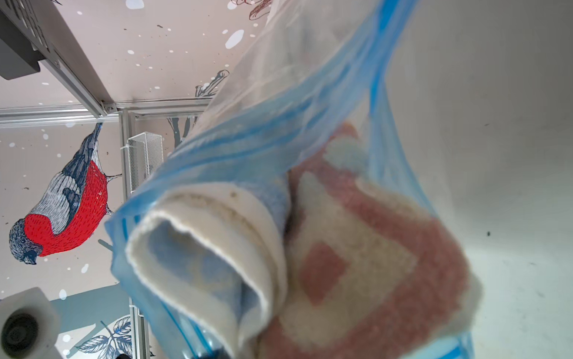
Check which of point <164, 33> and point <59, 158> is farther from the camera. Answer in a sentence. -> That's point <59, 158>.
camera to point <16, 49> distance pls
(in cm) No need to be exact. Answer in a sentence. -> It's about 26 centimeters away.
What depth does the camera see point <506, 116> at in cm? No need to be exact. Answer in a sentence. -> Point <506, 116> sits about 15 centimeters away.
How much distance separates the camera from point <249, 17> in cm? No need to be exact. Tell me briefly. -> 50 centimeters, roughly.
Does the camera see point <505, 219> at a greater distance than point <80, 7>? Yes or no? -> no
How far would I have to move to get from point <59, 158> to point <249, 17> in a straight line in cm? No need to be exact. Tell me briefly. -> About 64 centimeters.
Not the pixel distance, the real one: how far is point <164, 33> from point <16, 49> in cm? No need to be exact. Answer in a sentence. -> I'd say 28 centimeters.
